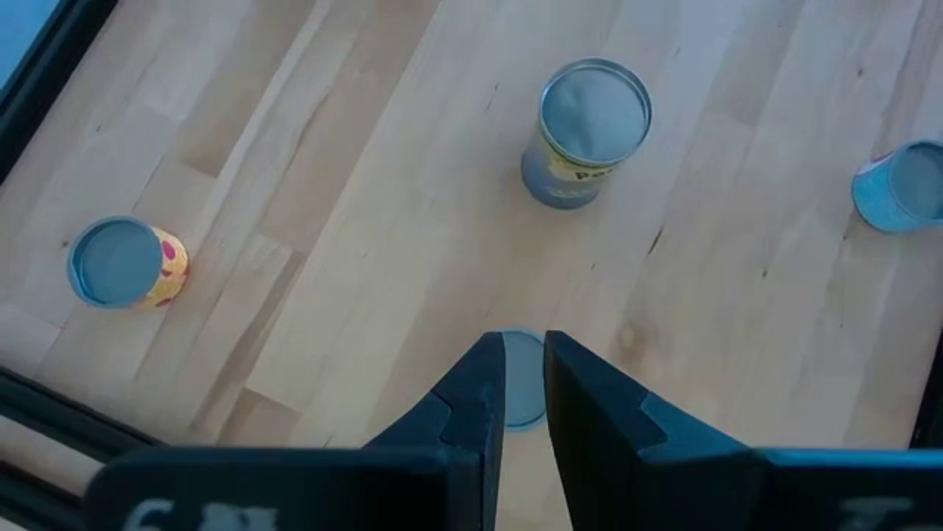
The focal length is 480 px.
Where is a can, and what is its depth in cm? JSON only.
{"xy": [594, 120], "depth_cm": 28.3}
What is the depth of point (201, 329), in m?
0.354
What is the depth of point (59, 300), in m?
0.355
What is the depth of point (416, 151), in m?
0.379
